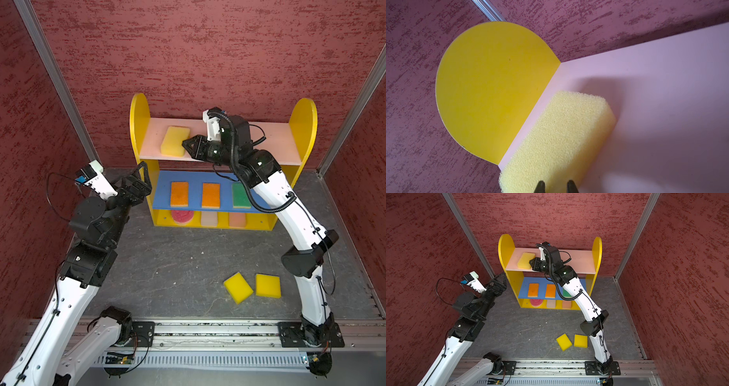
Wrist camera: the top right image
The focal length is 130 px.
Which way in the onboard image, up or down, gets the tool pointing at the rectangular yellow foam sponge at (561,132)?
Up

Moving forward 6 cm along where it's aimed, does the hand stay short of the rectangular yellow foam sponge at (561,132)? Return a boolean.
False

Lateral offset, tool tip to the rectangular yellow foam sponge at (561,132)?
Right 0.8 cm

